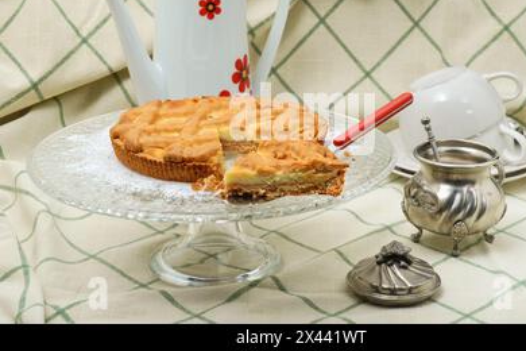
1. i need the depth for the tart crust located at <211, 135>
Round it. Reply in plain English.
Somewhere near 4 feet.
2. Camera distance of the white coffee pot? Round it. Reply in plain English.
I'd say 5 feet.
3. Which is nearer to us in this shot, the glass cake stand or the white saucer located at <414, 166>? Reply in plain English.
It looks like the glass cake stand is nearer.
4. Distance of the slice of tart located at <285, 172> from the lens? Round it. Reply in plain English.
Somewhere near 4 feet.
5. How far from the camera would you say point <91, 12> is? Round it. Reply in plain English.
Point <91, 12> sits about 6 feet away.
